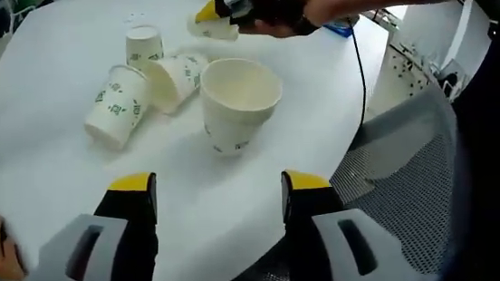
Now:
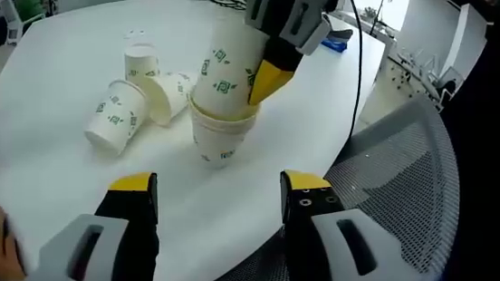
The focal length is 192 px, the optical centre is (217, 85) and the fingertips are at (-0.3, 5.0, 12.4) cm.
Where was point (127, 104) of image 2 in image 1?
[130, 91]
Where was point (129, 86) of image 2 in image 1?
[131, 71]
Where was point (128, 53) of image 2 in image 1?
[130, 36]
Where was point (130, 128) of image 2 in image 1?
[134, 118]
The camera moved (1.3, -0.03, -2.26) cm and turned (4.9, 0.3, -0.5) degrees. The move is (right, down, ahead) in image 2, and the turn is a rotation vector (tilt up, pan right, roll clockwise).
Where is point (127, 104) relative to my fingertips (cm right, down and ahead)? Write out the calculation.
In image 1: (130, 91)
Lens distortion: small
With the camera's turn undone = (130, 91) rotated by (-4.9, -0.3, 0.5) degrees = (128, 107)
Disparity in y = 107 - 104 = 3 px, too small to triangulate
Depth by eye ≈ 22.2 cm
Right of the camera ≈ -11.2 cm
Down from the camera ≈ 2.4 cm
From the fingertips = (right, down, depth) - fingertips = (-11.2, 2.4, 22.2) - (-0.3, 5.0, 12.4) = (-10.9, -2.6, 9.8) cm
If I closed now, would that point be between the fingertips? no
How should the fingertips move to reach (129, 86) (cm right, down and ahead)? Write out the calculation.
In image 1: (131, 71)
Lens distortion: small
With the camera's turn undone = (131, 71) rotated by (-4.9, -0.3, 0.5) degrees = (130, 87)
Disparity in x = 130 - 129 = 1 px, too small to triangulate
Depth by eye ≈ 23.7 cm
Right of the camera ≈ -11.6 cm
Down from the camera ≈ 0.1 cm
From the fingertips = (right, down, depth) - fingertips = (-11.6, 0.1, 23.7) - (-0.3, 5.0, 12.4) = (-11.3, -4.9, 11.3) cm
If I closed now, would that point be between the fingertips? no
